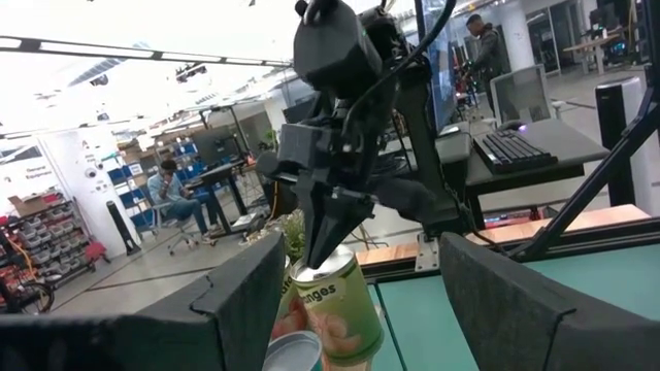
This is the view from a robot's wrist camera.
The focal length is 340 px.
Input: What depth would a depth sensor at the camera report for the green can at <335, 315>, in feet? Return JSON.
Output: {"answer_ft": 1.0}
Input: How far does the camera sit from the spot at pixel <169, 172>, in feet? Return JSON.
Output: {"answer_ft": 15.2}
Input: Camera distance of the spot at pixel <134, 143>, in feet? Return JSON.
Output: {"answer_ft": 16.8}
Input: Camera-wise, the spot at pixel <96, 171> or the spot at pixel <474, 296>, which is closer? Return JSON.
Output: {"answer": "spot at pixel <474, 296>"}
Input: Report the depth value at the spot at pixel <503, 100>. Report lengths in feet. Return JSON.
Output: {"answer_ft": 10.6}
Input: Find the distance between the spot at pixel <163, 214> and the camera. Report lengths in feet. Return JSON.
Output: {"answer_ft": 15.6}
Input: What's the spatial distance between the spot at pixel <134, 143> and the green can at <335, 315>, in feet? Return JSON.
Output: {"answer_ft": 18.9}
